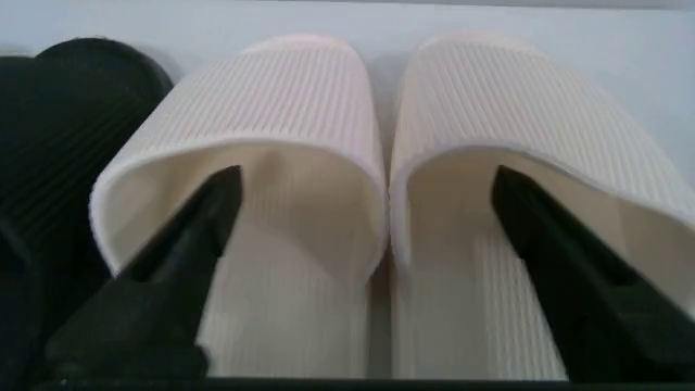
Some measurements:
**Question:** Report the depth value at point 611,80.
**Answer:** approximately 21.0 cm

